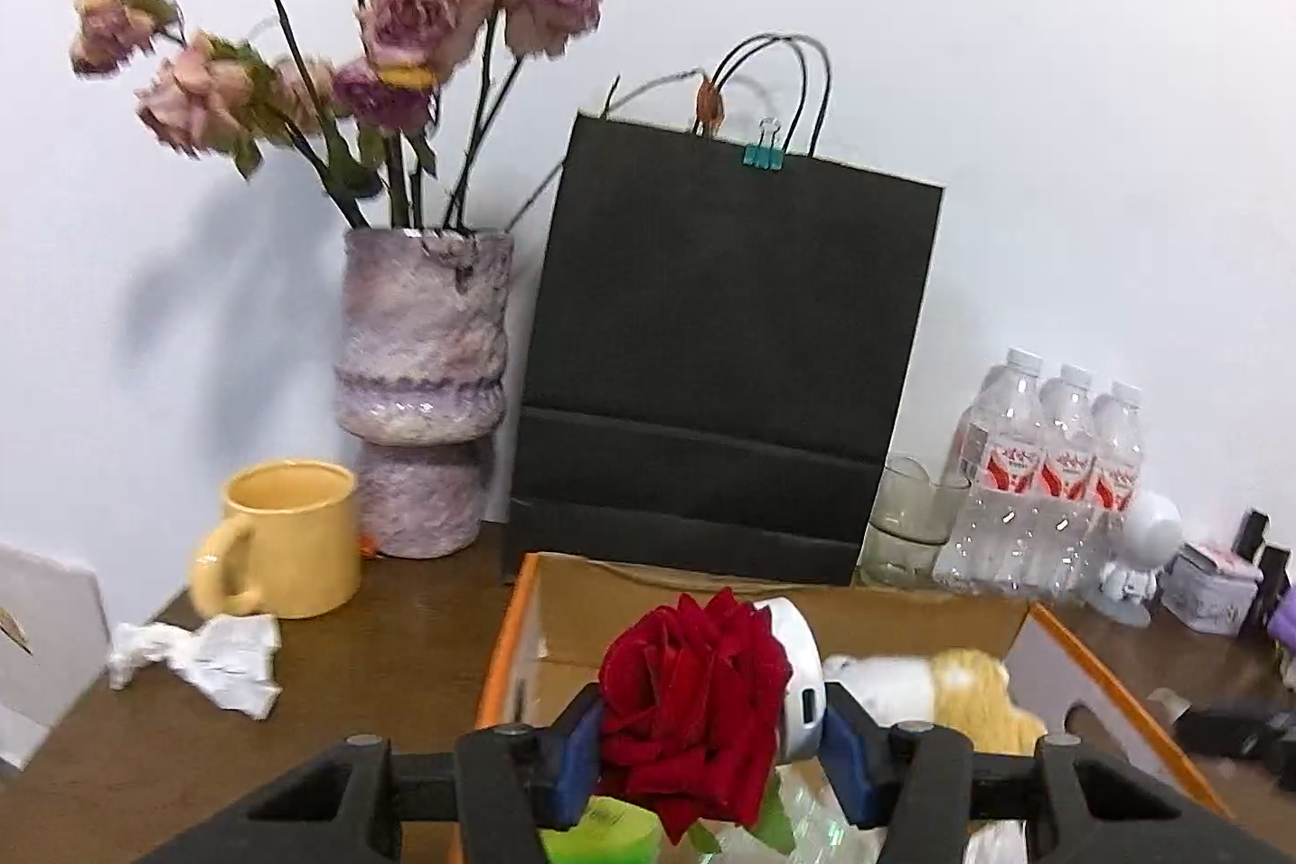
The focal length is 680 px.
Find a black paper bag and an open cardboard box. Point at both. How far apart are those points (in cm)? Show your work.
Black paper bag: at (720, 361), depth ≈ 43.8 cm
Open cardboard box: at (1109, 678), depth ≈ 34.4 cm
Offset across the image ≈ 30.3 cm
Depth offset = 43.8 - 34.4 = 9.4 cm
Distance = √(offset across the image² + depth offset²) = √(30.3² + 9.4²) = 31.7 cm
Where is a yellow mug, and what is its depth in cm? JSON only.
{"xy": [286, 551], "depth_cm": 35.5}
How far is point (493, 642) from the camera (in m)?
0.405
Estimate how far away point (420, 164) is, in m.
0.348
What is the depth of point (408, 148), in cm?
35.4
